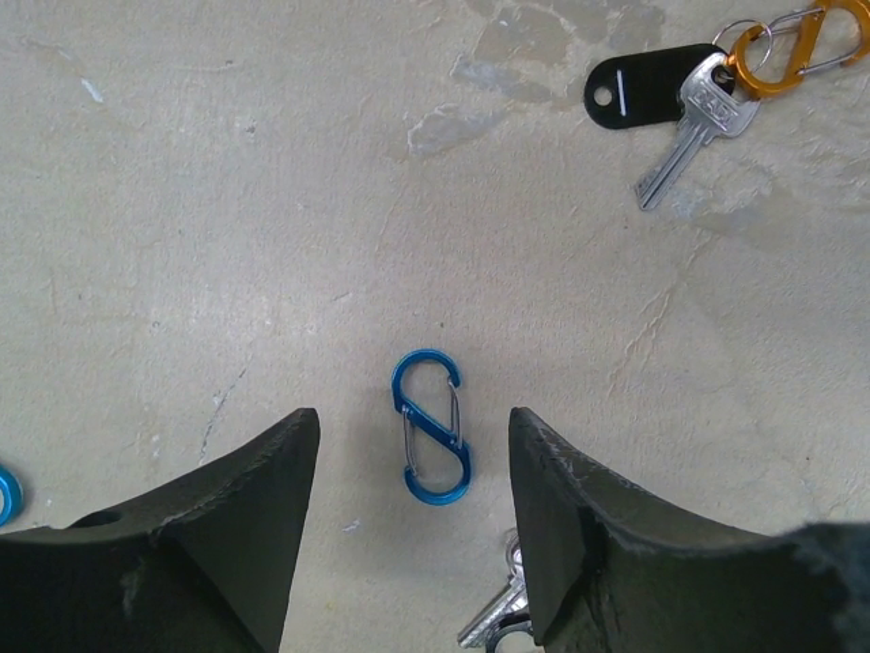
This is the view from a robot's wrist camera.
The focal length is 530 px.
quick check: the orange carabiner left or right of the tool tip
right
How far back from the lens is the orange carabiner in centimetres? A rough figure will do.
17 centimetres
